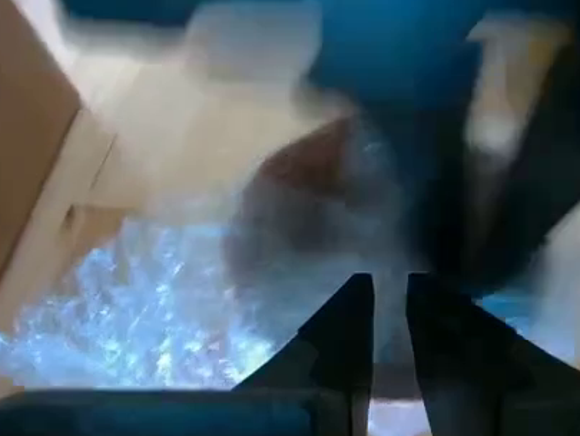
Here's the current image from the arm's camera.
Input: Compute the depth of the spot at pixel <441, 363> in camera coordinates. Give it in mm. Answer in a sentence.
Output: Measured from the camera, the spot at pixel <441, 363> is 78 millimetres away.
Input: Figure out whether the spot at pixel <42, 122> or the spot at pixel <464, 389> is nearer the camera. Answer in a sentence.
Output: Between the spot at pixel <464, 389> and the spot at pixel <42, 122>, the lens is nearest to the spot at pixel <464, 389>.
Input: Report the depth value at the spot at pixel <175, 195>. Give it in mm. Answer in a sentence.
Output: Looking through the camera, the spot at pixel <175, 195> is about 265 millimetres away.
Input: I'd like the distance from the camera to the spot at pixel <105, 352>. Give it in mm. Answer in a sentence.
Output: Relative to the camera, the spot at pixel <105, 352> sits at a depth of 219 millimetres.
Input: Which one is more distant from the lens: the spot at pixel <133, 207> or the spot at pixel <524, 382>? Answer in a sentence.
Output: Comparing the spot at pixel <524, 382> and the spot at pixel <133, 207>, the more distant object is the spot at pixel <133, 207>.
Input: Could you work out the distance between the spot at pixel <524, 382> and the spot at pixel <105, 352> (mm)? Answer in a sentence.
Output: The segment joining the spot at pixel <524, 382> and the spot at pixel <105, 352> has a length of 201 millimetres.
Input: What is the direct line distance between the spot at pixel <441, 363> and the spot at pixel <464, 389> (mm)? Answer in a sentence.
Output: Taking depth into account, the spot at pixel <441, 363> and the spot at pixel <464, 389> are 11 millimetres apart.
